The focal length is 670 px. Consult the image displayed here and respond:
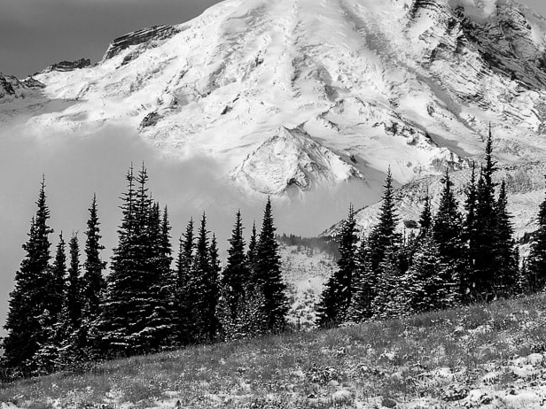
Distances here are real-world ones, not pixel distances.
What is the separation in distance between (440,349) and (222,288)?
48661mm

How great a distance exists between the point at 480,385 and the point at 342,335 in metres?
11.5

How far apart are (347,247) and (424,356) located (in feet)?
161

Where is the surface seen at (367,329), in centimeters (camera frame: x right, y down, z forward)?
(379, 510, 2714)

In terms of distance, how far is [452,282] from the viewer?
154 feet

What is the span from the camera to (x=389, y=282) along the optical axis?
159 feet

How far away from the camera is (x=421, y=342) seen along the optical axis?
22797 mm

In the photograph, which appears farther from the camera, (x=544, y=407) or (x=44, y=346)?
(x=44, y=346)

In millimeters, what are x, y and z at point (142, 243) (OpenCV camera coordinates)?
(-8897, 2650, 45025)

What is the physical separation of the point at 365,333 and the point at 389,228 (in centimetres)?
3834

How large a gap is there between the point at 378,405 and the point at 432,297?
1212 inches

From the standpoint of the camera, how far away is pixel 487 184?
62.5 metres

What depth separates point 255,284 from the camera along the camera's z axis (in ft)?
213

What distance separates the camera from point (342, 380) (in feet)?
61.4

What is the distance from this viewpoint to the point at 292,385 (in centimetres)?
1873

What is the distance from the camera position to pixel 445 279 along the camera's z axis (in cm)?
4789

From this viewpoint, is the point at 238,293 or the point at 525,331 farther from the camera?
the point at 238,293

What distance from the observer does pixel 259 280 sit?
219 ft

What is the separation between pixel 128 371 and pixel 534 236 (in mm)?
50078

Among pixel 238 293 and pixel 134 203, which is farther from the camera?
pixel 238 293

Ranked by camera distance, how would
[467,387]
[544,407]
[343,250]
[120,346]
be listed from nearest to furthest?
[544,407], [467,387], [120,346], [343,250]

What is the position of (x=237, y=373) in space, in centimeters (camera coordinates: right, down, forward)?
(-121, 565, 2212)

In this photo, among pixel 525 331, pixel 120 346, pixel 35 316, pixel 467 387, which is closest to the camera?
pixel 467 387
